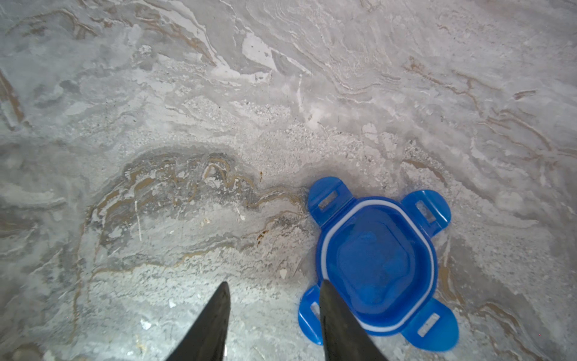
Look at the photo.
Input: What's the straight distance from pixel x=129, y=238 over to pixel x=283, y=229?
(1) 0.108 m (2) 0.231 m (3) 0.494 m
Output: 1
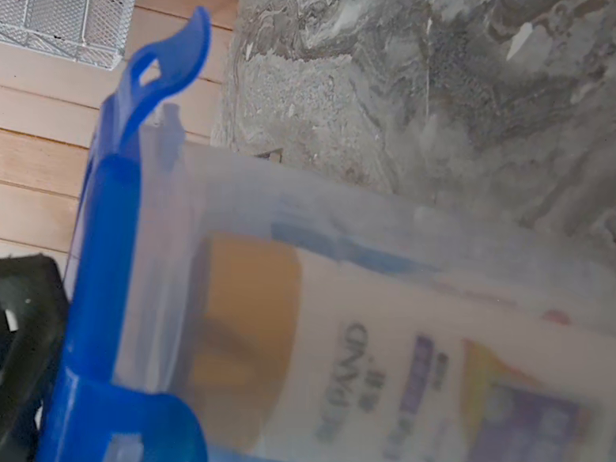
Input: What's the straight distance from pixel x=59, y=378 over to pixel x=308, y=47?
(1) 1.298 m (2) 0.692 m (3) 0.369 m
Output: 3
